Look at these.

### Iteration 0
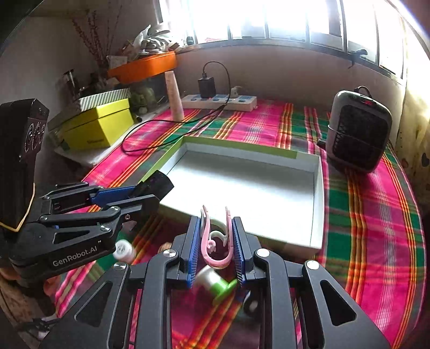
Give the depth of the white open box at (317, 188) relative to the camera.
0.193 meters

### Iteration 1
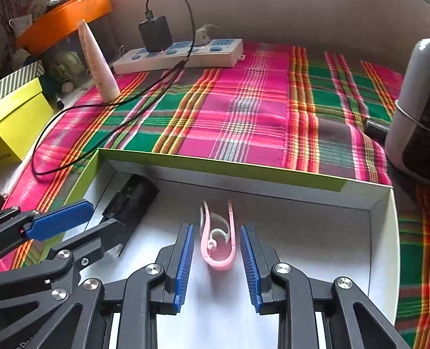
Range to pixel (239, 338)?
0.098 meters
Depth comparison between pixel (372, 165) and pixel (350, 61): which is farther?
pixel (350, 61)
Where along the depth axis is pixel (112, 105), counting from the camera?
0.272 meters

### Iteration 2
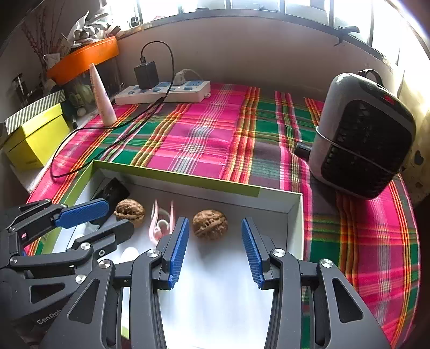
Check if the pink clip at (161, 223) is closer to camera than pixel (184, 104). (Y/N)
Y
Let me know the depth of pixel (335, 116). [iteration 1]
0.195 meters

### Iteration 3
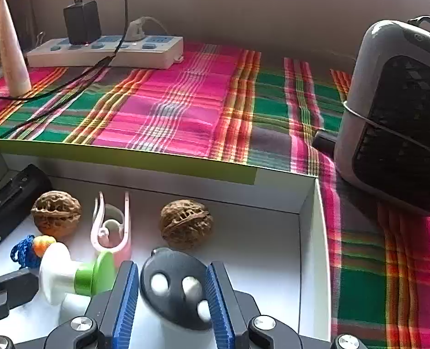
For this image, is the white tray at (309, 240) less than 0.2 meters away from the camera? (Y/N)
Y

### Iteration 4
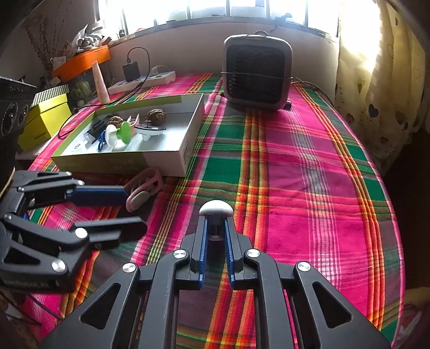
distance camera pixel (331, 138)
0.209 meters
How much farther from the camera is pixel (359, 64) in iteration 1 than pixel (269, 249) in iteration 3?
0.108 meters
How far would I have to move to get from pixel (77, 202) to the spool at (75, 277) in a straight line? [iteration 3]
0.055 meters
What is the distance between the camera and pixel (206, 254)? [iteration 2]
0.133 meters
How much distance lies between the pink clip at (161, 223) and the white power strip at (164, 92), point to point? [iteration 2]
0.287 meters
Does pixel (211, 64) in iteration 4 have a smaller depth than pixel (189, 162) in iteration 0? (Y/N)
N
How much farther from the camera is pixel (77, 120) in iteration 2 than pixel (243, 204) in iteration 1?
0.196 meters
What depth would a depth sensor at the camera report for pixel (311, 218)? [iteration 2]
0.146 meters
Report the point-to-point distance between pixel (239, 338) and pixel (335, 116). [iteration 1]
0.225 meters
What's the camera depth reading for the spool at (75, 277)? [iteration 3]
0.113 meters
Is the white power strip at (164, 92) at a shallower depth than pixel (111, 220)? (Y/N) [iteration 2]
N
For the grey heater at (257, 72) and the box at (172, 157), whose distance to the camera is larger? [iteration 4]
the grey heater
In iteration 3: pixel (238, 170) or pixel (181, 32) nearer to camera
pixel (238, 170)
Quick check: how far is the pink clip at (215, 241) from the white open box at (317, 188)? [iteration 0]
0.167 meters
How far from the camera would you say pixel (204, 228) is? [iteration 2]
0.126 meters
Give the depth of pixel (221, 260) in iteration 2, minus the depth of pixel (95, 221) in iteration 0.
0.039 meters
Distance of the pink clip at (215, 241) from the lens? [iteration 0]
0.107 meters
